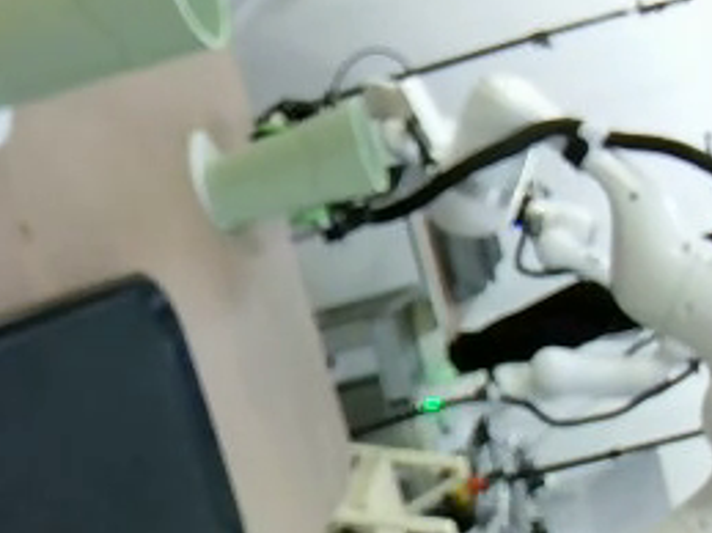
From the camera's viewpoint, is the spot at (243, 289) closer in than the spot at (548, 70)? (Y/N) Answer: Y
i need the depth for the black tray at (81, 504)
Answer in m. Tell me briefly. Answer: The depth of the black tray at (81, 504) is 0.57 meters.
Which of these is closer to the viewer: the spot at (279, 366) or the spot at (691, 26)? Answer in a sentence. Answer: In the comparison between the spot at (279, 366) and the spot at (691, 26), the closer to the camera is the spot at (279, 366).
